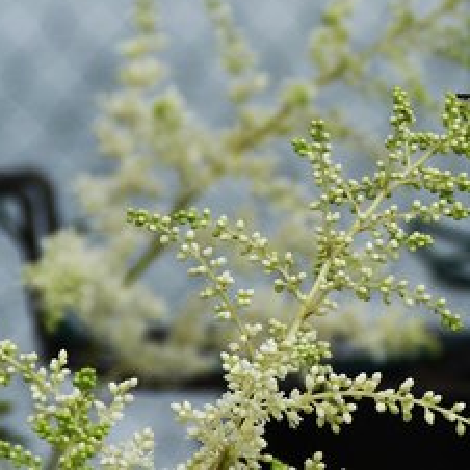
Looking through the camera, the plant sprig near x=329, y=275 is about six hundred seventeen millimetres away.
The estimated depth of the spot at pixel x=273, y=362 from the camera is six hundred four millimetres.
The camera's distance to the spot at pixel x=335, y=269 comes out to six hundred sixteen millimetres.
